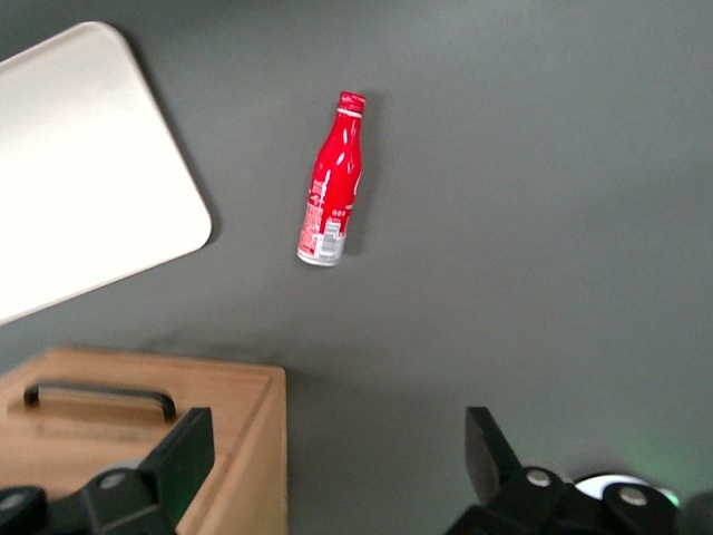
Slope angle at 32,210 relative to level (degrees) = 1
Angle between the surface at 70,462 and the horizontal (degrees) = 85
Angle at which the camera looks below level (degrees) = 72
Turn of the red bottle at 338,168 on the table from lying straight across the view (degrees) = 76
